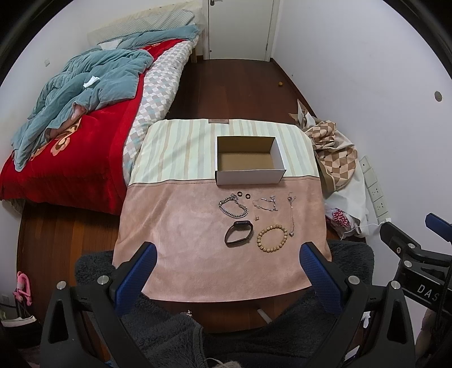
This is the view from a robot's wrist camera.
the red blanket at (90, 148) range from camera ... 45.4 centimetres
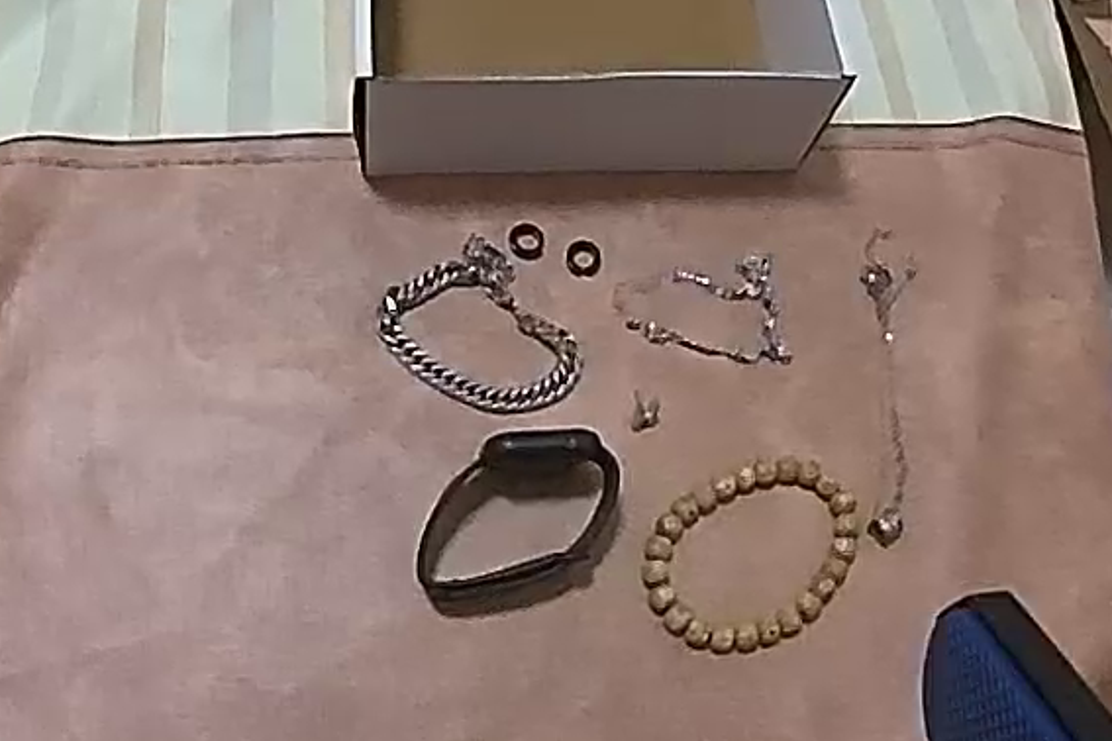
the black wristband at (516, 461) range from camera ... 40.5 centimetres
